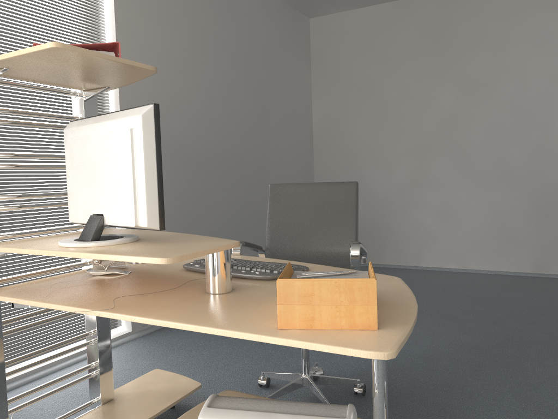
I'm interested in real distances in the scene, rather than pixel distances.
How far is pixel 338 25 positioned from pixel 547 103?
7.99 ft

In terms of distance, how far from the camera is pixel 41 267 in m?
2.83

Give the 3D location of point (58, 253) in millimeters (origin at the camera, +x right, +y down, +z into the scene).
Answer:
(-634, 127, 1386)

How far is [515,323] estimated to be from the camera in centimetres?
340

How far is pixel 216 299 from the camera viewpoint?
140cm

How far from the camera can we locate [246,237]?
4.64 m

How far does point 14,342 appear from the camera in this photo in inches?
106

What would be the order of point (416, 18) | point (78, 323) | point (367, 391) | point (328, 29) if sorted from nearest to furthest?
point (367, 391)
point (78, 323)
point (416, 18)
point (328, 29)

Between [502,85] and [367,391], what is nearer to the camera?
[367,391]

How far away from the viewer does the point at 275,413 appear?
4.35ft

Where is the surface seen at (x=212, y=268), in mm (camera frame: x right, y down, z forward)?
(-201, 179, 1464)

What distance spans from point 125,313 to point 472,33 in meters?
4.91

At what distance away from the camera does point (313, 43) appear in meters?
5.87

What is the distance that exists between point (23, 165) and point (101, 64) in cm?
53

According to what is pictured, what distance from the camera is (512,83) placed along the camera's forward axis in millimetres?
4866

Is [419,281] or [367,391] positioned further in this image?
[419,281]

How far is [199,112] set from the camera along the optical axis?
401 cm

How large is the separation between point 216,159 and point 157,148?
280 centimetres

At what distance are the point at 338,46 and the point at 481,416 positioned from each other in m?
4.58

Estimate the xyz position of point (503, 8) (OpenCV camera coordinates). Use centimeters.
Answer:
(225, -202, 486)

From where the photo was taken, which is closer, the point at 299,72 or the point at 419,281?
the point at 419,281

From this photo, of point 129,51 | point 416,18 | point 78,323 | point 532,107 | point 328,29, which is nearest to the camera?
point 78,323

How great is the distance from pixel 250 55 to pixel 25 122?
126 inches
